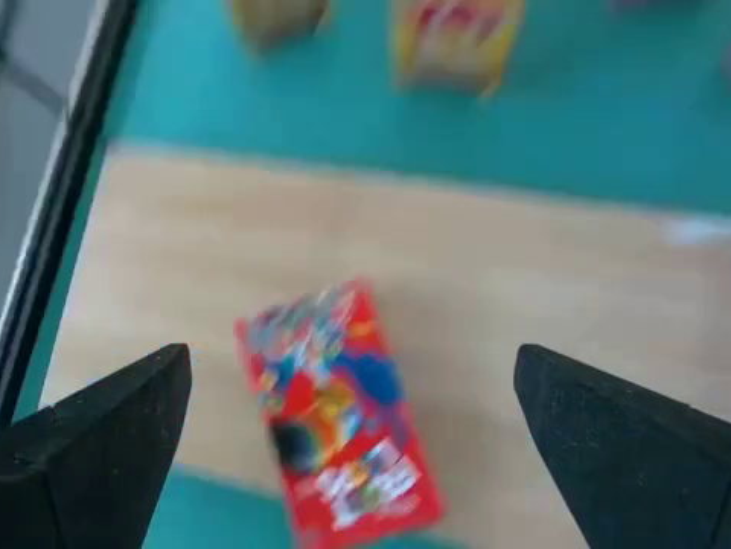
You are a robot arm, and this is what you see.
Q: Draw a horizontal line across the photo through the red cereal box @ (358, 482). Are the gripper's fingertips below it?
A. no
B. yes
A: A.
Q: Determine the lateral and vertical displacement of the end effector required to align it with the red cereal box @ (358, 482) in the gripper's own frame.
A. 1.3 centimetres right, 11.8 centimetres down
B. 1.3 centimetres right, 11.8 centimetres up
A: A.
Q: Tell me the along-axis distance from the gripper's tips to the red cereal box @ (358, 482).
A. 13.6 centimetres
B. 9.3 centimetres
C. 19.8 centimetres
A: B.
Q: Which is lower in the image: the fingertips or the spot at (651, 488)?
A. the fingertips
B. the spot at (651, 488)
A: B.
